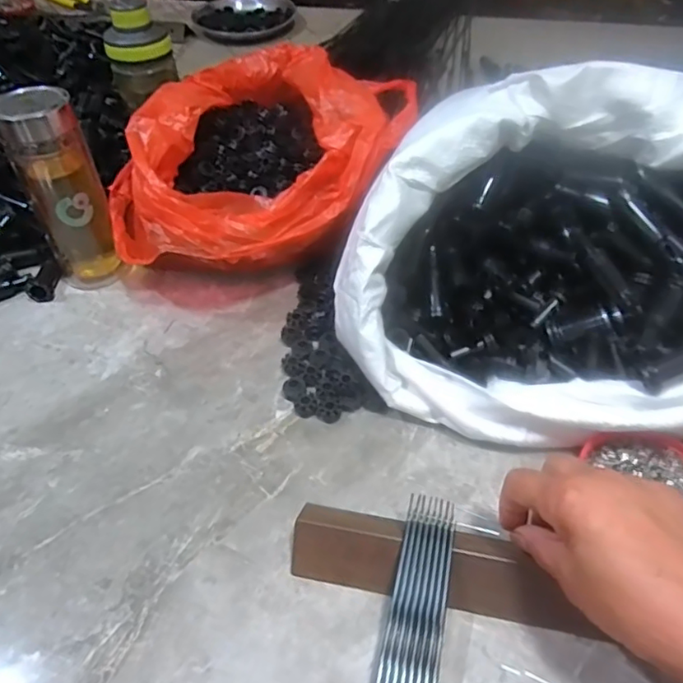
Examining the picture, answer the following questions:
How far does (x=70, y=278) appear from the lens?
22.66 inches

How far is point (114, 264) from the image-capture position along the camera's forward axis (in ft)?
1.916

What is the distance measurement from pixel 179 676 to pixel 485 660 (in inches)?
7.03

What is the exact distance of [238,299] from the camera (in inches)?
21.84

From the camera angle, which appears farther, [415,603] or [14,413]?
[14,413]

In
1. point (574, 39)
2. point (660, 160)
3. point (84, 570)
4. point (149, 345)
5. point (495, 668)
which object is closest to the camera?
point (495, 668)

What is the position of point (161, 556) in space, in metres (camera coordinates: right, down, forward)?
(-0.121, 0.144, 0.382)

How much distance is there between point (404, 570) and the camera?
1.130 ft

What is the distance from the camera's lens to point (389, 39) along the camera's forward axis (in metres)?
0.913

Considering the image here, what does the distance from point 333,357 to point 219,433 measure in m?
0.112

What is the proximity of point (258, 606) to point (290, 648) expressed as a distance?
0.032m

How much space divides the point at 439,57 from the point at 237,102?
16.66 inches

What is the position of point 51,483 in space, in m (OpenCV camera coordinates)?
(-0.214, 0.105, 0.421)

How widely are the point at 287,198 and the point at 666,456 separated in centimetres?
36.7

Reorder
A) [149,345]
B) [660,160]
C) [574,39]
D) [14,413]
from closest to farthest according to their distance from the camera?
[660,160], [14,413], [149,345], [574,39]

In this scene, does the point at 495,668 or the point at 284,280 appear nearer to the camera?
the point at 495,668

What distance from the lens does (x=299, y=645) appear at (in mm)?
342

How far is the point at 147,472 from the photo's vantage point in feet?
1.396

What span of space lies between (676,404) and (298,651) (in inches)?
11.49

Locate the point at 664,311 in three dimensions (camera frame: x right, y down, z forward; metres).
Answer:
(0.229, -0.021, 0.404)

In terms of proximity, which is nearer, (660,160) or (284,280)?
(660,160)

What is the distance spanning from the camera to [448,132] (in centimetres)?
42.7

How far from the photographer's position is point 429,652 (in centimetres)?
32.0
